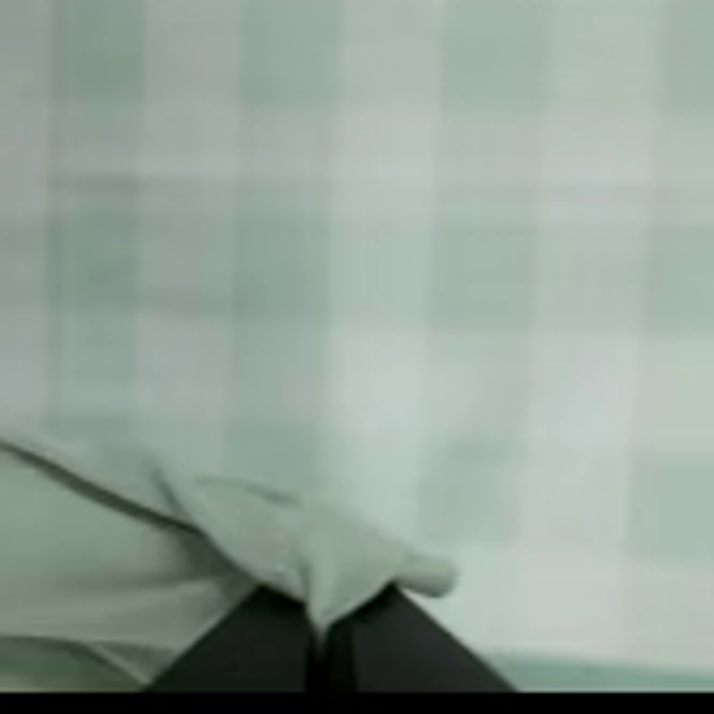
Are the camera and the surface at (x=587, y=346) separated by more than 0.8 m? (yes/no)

No

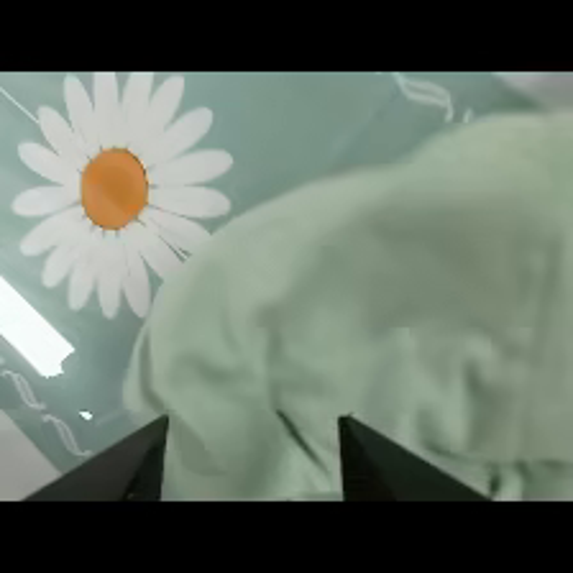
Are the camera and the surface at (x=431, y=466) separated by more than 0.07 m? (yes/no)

Yes

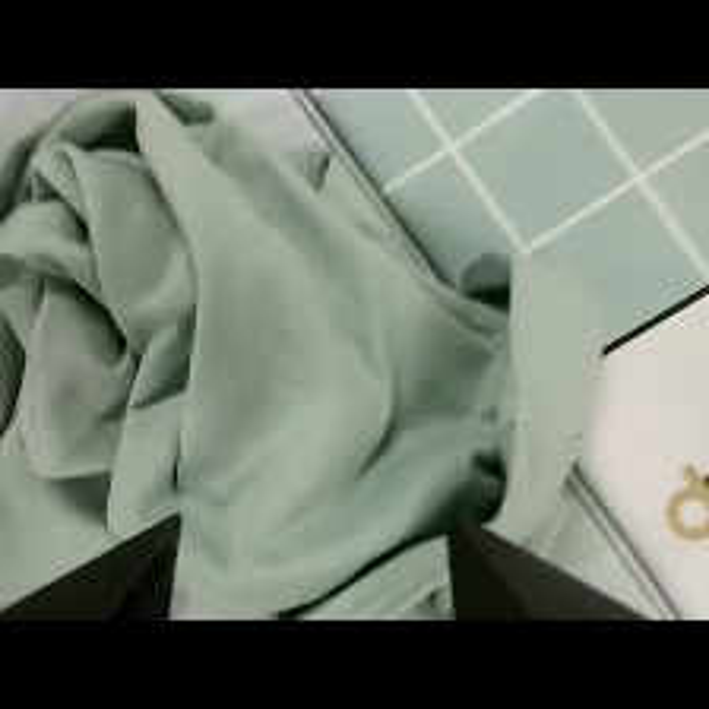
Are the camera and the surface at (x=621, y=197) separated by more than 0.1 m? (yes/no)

Yes

